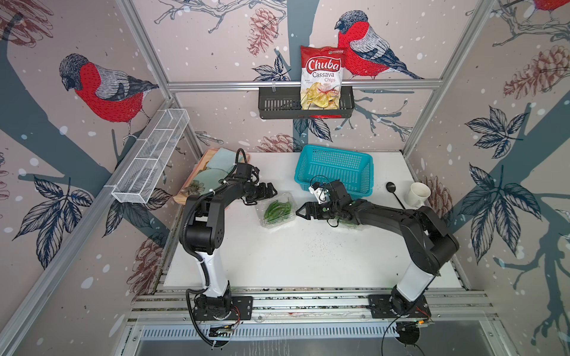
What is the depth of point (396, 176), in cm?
111.9
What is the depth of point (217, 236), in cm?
53.7
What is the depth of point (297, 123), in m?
1.134
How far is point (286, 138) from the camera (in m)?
1.209
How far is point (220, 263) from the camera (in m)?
0.628
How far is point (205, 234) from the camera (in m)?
0.516
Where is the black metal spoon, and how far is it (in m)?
(390, 186), 1.054 m
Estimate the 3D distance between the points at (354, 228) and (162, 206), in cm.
83.6
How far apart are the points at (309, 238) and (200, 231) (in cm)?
50.6
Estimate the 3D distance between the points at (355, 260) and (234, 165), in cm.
61.0
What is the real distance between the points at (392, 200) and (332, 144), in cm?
43.3
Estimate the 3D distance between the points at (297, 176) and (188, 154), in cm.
62.1
